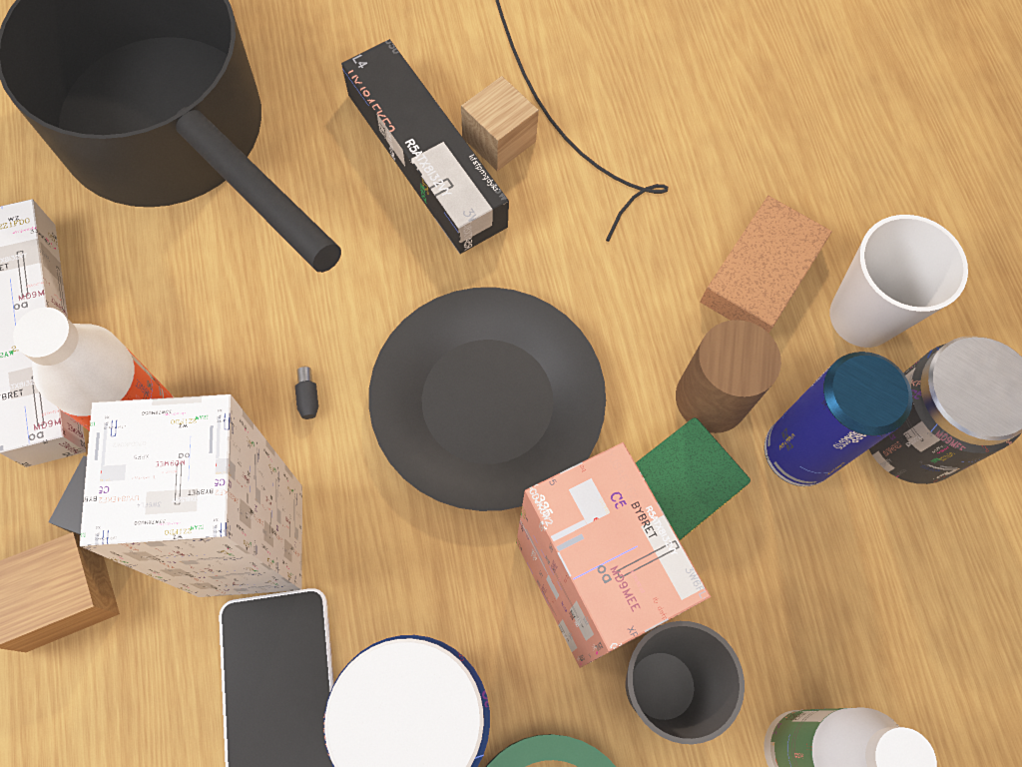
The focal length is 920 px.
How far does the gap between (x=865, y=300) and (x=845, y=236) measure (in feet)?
0.382

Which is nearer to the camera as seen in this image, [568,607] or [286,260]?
[568,607]

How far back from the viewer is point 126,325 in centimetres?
69.4

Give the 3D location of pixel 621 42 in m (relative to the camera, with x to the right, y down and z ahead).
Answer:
(0.095, -0.293, 0.795)

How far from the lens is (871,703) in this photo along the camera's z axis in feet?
2.016

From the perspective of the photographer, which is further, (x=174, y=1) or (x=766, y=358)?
(x=174, y=1)

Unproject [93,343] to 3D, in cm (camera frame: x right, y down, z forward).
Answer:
(-24.4, -2.4, 54.1)

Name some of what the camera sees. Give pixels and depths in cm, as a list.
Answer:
- box (766, 265): 69.5 cm
- plug (306, 393): 66.2 cm

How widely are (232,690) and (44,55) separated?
1.653 ft

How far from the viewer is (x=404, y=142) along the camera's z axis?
0.706 metres

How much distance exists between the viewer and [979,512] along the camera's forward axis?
0.661 meters

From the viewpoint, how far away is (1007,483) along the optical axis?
2.194 ft

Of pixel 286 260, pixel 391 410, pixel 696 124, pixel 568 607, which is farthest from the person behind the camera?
pixel 696 124

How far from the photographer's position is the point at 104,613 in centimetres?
60.5

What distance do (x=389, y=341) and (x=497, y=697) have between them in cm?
26.0

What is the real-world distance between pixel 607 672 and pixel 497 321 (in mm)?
262

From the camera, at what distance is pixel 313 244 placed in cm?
58.2

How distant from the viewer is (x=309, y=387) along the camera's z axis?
2.182ft
